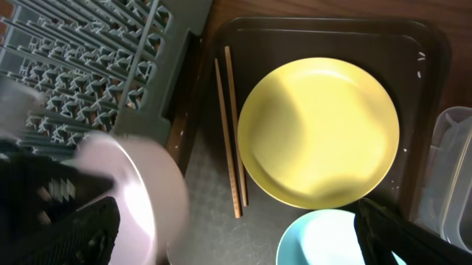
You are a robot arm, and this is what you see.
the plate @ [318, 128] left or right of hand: right
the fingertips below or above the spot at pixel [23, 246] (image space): above
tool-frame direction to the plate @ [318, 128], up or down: down
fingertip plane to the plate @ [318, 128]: 0.207 metres
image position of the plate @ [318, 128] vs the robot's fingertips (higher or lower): higher
